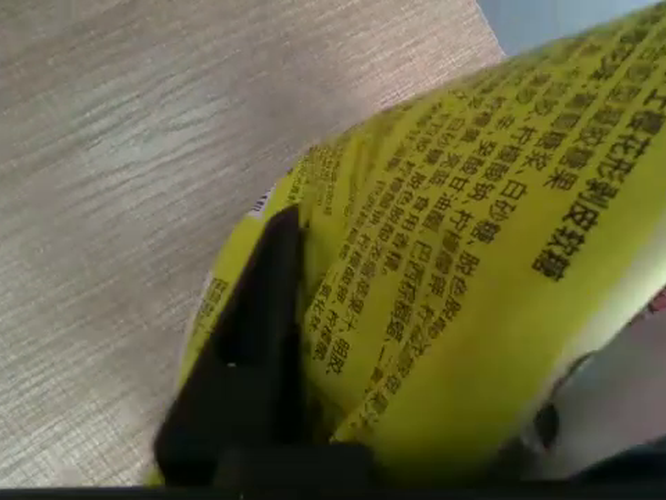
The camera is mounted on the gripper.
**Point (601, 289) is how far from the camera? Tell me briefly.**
From where the picture was taken, point (601, 289) is about 5.7 cm away.

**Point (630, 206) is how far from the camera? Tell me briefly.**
From where the picture was taken, point (630, 206) is about 5.6 cm away.

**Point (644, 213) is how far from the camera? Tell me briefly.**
From where the picture was taken, point (644, 213) is about 5.5 cm away.

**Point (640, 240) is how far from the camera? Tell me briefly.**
From where the picture was taken, point (640, 240) is about 5.5 cm away.

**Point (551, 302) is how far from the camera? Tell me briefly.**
From where the picture was taken, point (551, 302) is about 5.9 cm away.

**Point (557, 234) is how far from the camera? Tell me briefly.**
From where the picture was taken, point (557, 234) is about 6.0 cm away.

